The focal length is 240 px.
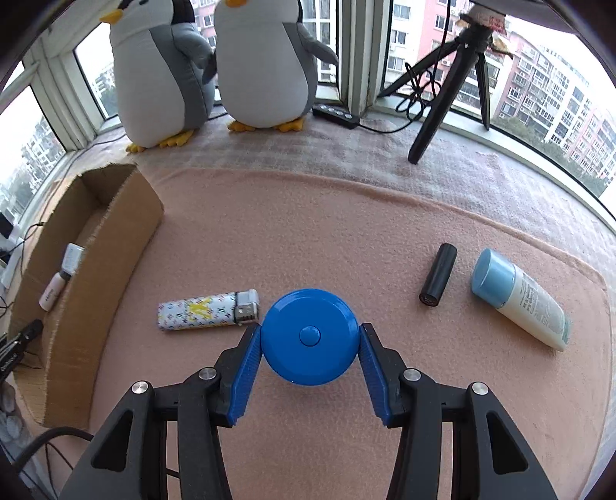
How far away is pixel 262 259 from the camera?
18.5 centimetres

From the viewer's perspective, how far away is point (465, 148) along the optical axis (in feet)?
0.847

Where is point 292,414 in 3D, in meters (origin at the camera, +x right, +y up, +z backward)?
(-0.011, -0.096, -0.134)

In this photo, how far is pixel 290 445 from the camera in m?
0.124

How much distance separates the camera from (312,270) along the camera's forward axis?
0.179 metres

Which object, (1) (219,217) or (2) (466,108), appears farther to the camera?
(2) (466,108)

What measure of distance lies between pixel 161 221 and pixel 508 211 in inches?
15.48

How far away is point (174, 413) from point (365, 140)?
0.304m

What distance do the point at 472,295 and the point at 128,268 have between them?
305mm

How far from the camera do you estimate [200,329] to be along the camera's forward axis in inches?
6.33

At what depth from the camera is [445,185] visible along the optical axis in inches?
8.70

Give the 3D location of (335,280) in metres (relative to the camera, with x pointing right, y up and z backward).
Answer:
(0.020, -0.010, -0.175)

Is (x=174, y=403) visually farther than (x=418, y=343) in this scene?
No

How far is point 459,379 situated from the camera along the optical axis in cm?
13.5

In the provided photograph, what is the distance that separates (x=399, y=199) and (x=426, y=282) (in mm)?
88

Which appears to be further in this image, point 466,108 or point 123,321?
point 466,108

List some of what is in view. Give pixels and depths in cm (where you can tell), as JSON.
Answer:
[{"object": "box", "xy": [96, 246]}, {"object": "remote", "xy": [335, 115], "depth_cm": 27.0}, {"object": "blue-capped white bottle", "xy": [523, 298]}, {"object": "black tube", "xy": [439, 275], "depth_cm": 15.8}, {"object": "patterned lighter", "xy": [208, 309], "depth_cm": 15.7}, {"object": "round blue disc", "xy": [310, 337], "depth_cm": 11.1}]

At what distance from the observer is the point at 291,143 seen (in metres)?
0.256
